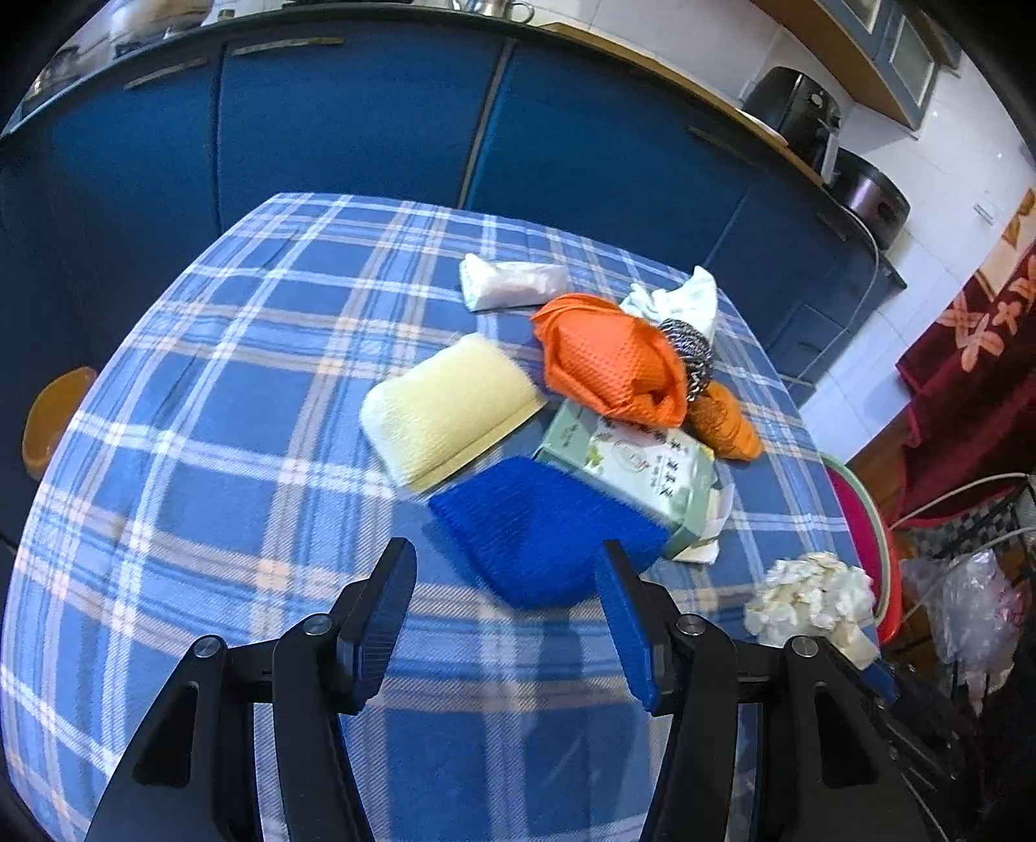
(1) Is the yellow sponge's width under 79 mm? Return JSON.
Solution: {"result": true}
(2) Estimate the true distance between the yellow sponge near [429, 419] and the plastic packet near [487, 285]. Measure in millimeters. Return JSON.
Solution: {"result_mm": 121}
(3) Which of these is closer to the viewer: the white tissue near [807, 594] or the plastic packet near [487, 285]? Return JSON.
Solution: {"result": "white tissue"}
